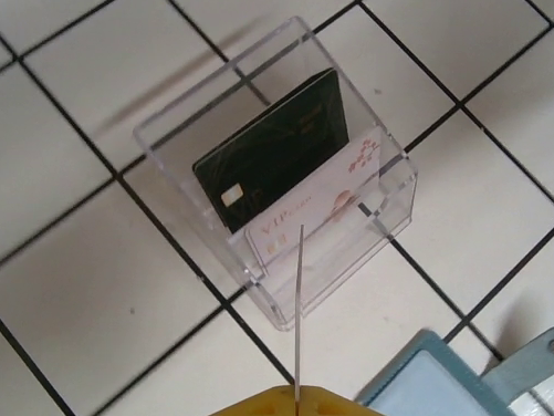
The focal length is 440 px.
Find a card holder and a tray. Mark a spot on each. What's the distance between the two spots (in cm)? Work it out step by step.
Card holder: pixel (456, 415), depth ≈ 24.3 cm
Tray: pixel (317, 287), depth ≈ 25.3 cm
Offset in the image plane ≈ 10.5 cm
Depth offset = 25.3 - 24.3 = 1.0 cm
Distance = √(offset in the image plane² + depth offset²) = √(10.5² + 1.0²) = 10.5 cm
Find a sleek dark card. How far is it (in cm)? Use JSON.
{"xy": [273, 148], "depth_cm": 22.0}
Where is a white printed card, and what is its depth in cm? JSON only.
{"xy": [323, 198], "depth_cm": 22.8}
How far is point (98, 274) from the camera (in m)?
0.25
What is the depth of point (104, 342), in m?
0.24
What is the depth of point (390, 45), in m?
0.29
